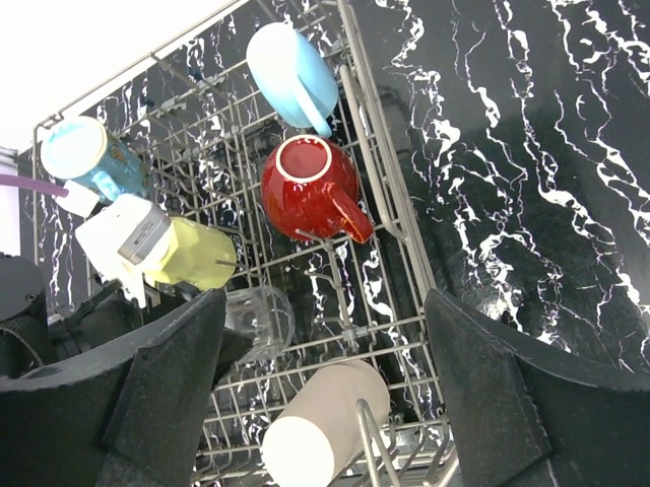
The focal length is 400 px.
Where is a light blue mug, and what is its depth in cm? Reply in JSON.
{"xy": [289, 71], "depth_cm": 40.6}
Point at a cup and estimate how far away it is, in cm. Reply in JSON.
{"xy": [310, 178], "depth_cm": 38.6}
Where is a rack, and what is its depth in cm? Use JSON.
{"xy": [206, 141], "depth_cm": 62.4}
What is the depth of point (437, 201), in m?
0.46
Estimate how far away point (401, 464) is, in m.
0.43
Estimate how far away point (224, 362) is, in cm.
34.9
